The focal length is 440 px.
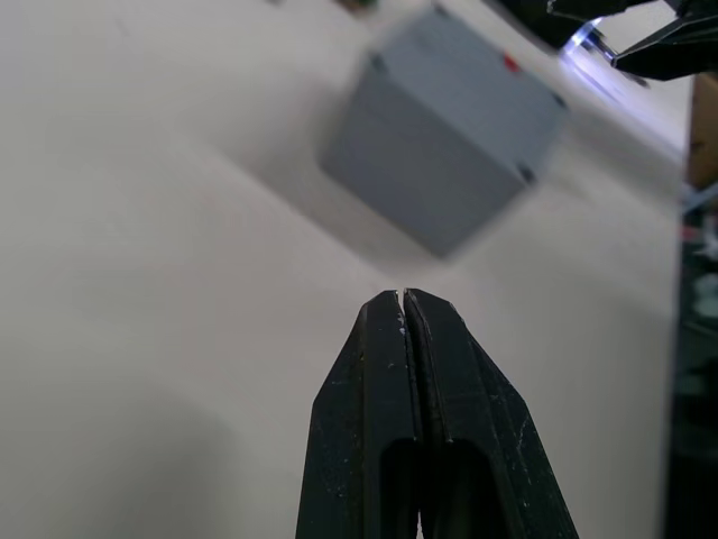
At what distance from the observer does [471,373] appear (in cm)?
6.6

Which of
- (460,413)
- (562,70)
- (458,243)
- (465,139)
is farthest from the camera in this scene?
(562,70)

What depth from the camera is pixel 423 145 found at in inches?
6.79

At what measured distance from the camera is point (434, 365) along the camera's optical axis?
0.220ft

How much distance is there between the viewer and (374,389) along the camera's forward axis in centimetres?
6.4

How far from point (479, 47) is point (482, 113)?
0.047m

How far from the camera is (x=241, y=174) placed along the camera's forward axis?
0.195 m

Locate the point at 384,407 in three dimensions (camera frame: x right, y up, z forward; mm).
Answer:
(3, -19, 62)

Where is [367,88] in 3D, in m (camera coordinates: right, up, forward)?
(0.003, 0.070, 0.169)

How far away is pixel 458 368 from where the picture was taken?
0.066m

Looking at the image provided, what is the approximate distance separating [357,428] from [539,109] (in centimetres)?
17.8

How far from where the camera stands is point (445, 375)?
65 millimetres

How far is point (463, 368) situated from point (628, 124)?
40.2 centimetres

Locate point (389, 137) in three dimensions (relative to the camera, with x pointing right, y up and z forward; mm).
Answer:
(12, 53, 176)

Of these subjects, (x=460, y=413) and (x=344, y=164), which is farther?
(x=344, y=164)

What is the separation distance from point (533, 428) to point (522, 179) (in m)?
0.121

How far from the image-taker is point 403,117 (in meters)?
0.169

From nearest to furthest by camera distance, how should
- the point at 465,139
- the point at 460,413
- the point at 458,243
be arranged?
the point at 460,413
the point at 465,139
the point at 458,243

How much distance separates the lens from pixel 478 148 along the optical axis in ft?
0.536

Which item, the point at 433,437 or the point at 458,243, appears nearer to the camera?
the point at 433,437

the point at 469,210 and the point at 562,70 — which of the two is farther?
the point at 562,70
